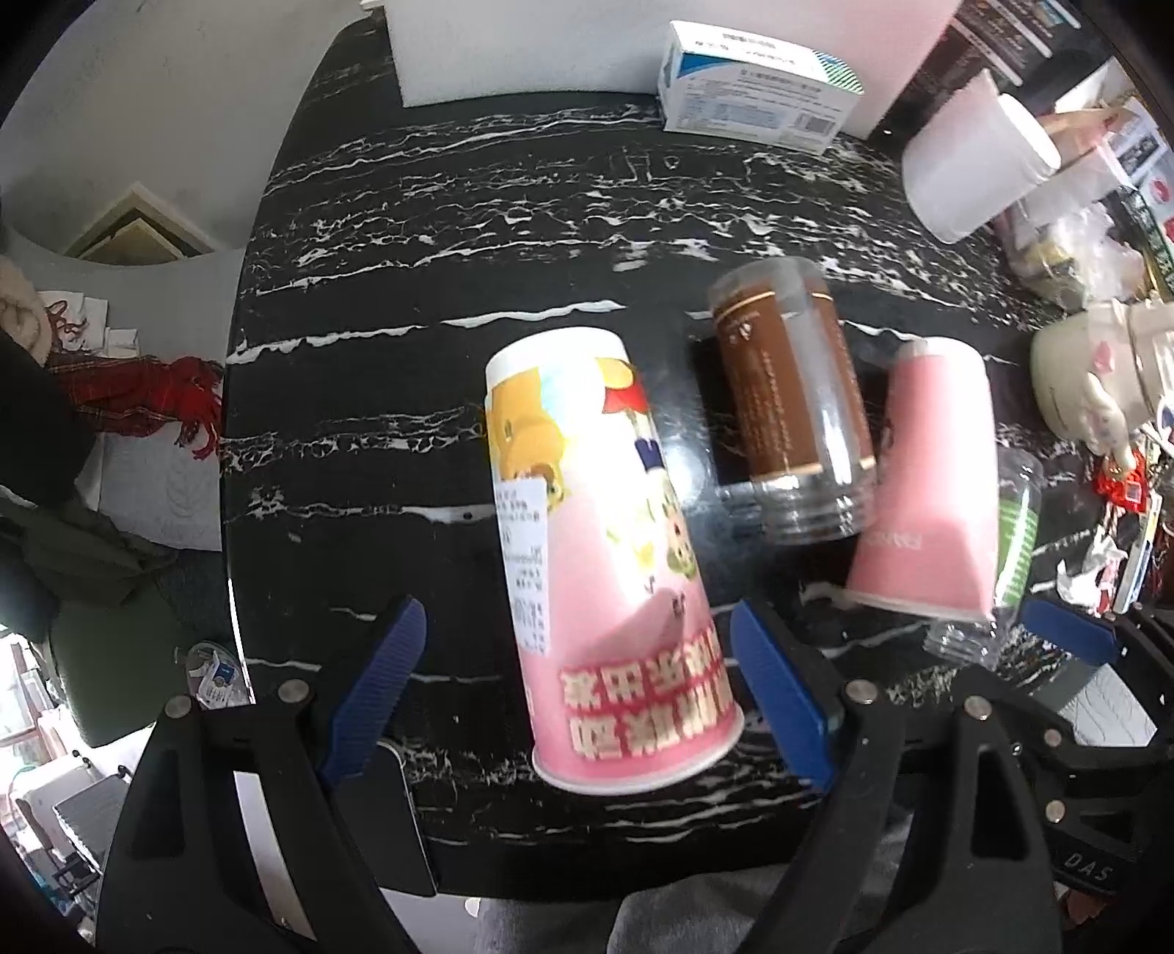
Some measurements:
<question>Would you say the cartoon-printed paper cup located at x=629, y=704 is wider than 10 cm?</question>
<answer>no</answer>
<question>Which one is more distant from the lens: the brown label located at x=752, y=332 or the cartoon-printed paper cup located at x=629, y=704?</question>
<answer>the brown label</answer>
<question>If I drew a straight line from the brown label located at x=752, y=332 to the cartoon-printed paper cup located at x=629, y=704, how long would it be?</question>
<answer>14.9 cm</answer>
